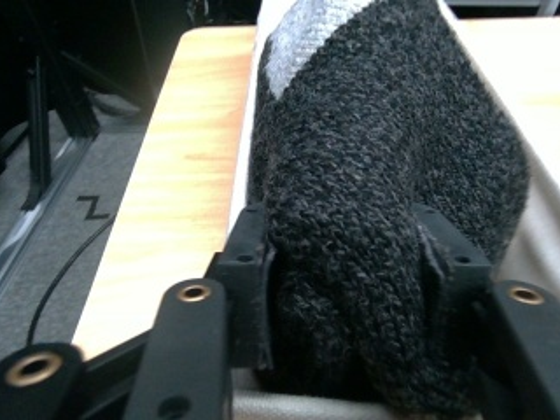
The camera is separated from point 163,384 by 5.2 centimetres.
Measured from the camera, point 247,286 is 7.4 centimetres away.
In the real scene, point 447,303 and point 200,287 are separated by 4.8 centimetres, point to point.
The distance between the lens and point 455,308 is 7.3 centimetres.
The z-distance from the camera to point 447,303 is 7.3 centimetres.
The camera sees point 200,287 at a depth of 7.1 centimetres.
